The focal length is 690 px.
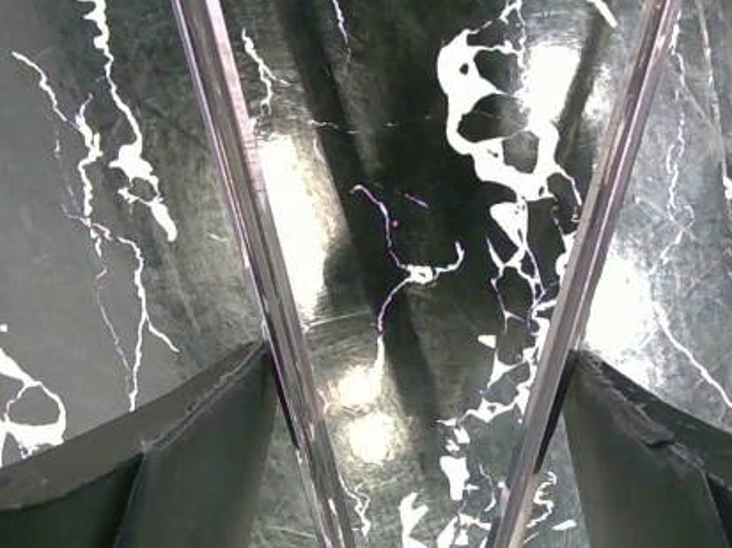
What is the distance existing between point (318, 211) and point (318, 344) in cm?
3.7

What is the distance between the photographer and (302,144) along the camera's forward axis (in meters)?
0.176

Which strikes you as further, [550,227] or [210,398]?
[550,227]

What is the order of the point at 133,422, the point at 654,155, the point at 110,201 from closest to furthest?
the point at 133,422 < the point at 654,155 < the point at 110,201

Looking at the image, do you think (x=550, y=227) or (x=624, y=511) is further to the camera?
(x=550, y=227)

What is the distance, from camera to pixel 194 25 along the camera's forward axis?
0.172 m

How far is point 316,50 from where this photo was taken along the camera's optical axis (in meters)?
0.169

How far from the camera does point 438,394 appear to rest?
0.189 metres

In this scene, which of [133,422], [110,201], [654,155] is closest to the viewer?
[133,422]

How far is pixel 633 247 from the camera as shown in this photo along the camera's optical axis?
17.0cm

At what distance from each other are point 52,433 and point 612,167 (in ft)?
0.574

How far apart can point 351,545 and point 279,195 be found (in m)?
0.106

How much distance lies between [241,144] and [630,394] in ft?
0.371

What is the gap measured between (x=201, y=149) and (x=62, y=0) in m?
0.048

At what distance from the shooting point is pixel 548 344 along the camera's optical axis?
7.12 inches

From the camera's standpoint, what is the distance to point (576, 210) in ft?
0.558

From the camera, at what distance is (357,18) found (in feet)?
0.542

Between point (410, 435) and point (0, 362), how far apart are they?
4.68 inches

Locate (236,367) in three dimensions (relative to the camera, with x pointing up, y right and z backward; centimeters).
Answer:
(-1.7, -2.4, -13.0)

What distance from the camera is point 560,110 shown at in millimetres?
164

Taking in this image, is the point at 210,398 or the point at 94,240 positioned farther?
the point at 94,240

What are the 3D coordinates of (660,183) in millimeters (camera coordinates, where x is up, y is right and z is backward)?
(22, 73, -165)

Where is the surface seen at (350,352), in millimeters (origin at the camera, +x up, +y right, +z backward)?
(-21, -4, -190)
